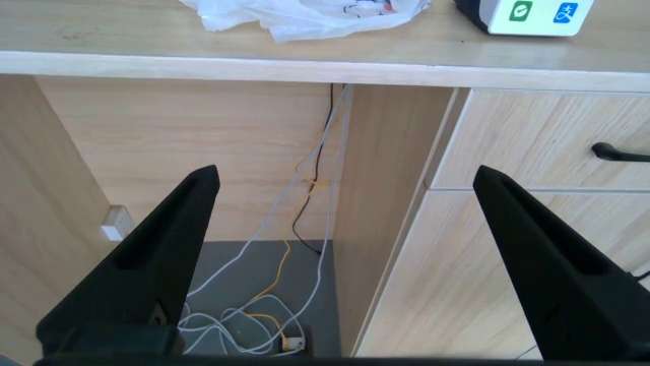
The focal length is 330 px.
the depth at pixel [251, 276]?
Answer: The depth is 116.6 cm.
How long would a straight line from pixel [251, 276] to pixel [171, 125] be?
Answer: About 57.0 cm.
Can you tell how far pixel [171, 125] is from the camera?
Answer: It's roughly 88.4 cm from the lens.
Give me the range from the camera to pixel [478, 334].
Answer: Close to 76.1 cm.
Can you tell if pixel [605, 220] is more than 67 cm away from the camera? Yes or no?
Answer: No.
